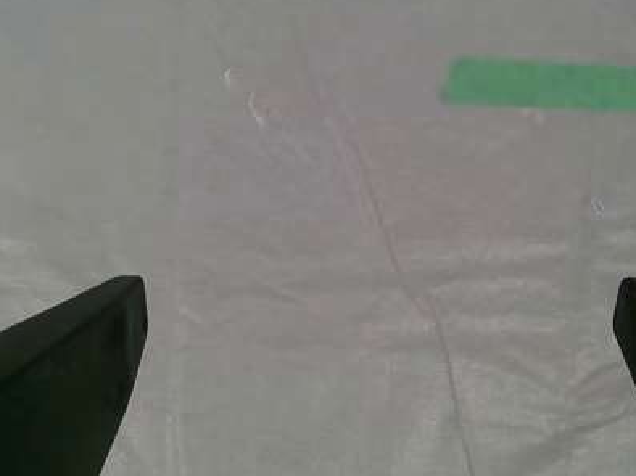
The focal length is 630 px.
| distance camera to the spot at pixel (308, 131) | 25.7 cm. |
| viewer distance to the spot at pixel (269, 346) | 27.2 cm. |
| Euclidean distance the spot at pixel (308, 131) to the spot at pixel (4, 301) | 14.4 cm. |
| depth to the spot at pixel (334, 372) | 27.5 cm. |
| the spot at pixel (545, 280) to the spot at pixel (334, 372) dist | 9.9 cm. |
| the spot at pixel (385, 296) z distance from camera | 27.1 cm. |
